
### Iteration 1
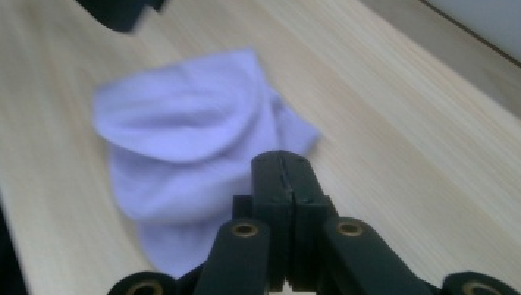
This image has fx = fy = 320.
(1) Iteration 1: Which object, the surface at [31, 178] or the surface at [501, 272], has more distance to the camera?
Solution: surface at [31, 178]
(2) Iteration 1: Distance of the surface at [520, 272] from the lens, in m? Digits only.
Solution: 0.139

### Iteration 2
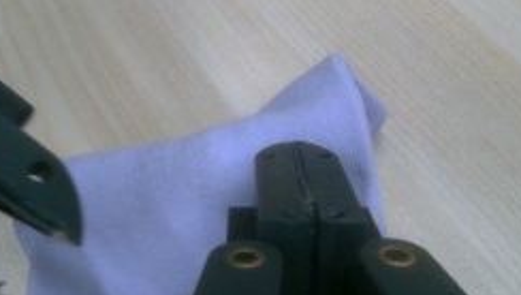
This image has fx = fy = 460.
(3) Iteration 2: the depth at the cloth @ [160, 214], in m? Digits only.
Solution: 0.114
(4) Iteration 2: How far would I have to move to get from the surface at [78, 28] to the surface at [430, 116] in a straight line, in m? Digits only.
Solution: 0.125

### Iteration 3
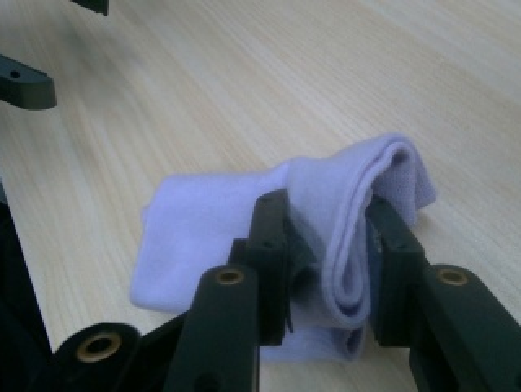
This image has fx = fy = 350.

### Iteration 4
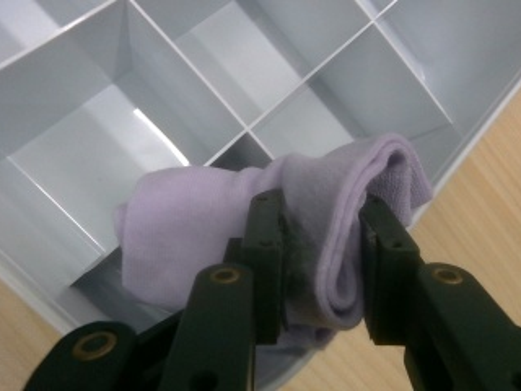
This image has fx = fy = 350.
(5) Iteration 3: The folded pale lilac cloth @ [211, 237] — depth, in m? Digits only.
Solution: 0.099
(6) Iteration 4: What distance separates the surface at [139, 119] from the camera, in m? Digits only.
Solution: 0.172
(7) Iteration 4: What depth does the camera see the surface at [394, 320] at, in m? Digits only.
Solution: 0.074
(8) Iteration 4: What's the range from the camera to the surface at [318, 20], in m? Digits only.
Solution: 0.174
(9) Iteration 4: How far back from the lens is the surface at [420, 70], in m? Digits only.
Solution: 0.218
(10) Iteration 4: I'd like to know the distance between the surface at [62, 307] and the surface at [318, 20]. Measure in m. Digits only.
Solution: 0.162
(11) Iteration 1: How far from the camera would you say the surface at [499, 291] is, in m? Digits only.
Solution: 0.054
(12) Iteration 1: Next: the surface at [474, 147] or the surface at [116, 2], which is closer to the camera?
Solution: surface at [116, 2]
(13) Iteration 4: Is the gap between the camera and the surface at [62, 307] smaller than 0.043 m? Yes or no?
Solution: No.
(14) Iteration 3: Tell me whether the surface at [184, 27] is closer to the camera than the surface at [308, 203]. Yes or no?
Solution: No.
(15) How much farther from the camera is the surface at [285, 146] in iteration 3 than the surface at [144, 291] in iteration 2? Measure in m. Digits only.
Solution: 0.037
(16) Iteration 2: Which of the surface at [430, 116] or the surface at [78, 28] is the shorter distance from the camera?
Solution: surface at [430, 116]
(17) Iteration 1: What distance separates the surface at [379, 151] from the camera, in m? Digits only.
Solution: 0.167
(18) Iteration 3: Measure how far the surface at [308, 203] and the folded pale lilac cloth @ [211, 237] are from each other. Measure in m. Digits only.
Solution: 0.029
